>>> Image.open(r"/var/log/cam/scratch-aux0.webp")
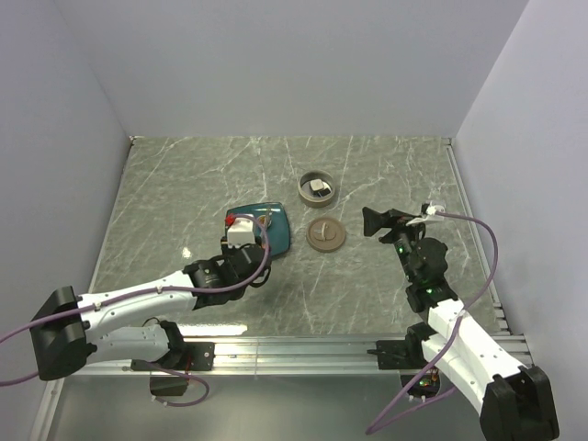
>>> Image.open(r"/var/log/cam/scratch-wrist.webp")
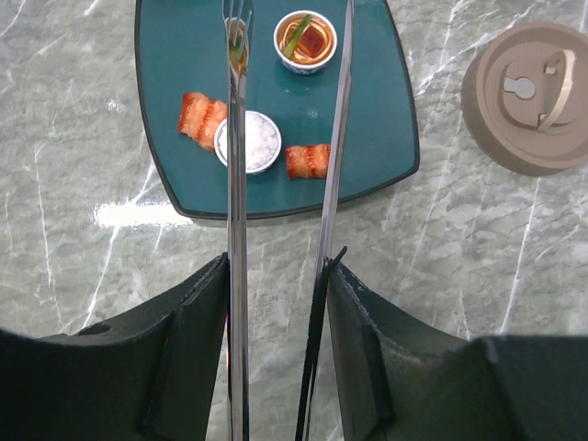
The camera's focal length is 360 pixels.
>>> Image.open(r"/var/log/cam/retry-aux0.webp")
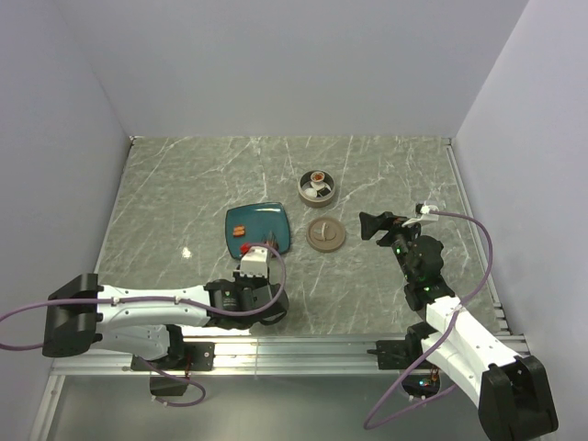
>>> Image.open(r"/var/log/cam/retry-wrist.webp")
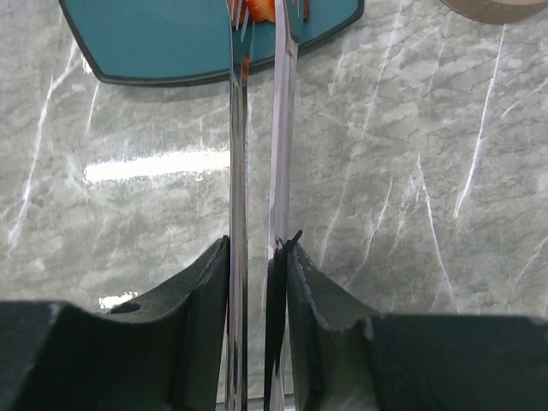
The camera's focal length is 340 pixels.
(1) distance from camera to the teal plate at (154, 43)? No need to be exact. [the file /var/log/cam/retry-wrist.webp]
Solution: 20 cm
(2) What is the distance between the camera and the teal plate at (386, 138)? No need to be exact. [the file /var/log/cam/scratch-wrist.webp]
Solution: 25 cm
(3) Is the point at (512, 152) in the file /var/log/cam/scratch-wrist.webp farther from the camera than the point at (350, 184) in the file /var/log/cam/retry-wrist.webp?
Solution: yes
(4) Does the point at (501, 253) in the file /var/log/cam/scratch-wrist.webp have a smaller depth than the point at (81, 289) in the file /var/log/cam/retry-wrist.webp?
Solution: no
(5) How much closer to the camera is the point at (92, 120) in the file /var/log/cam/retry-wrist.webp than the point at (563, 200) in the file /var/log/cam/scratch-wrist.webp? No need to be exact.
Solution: 6 cm
